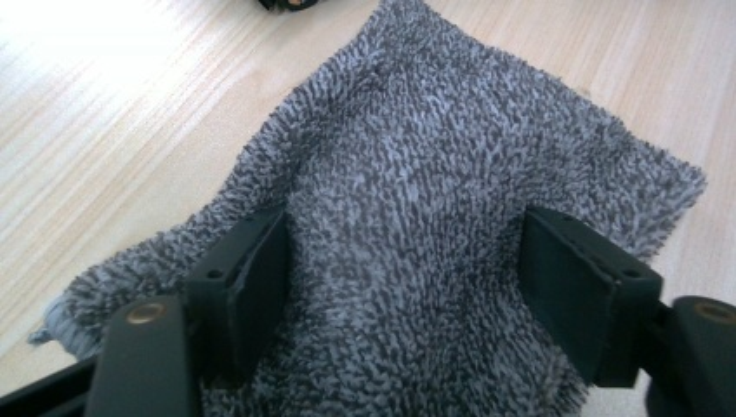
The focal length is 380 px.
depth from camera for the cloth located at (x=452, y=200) 9.1 cm
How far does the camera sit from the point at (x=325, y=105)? 9.8 cm
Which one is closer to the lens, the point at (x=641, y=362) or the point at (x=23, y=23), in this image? the point at (x=641, y=362)
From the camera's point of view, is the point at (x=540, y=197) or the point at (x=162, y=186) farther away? the point at (x=162, y=186)
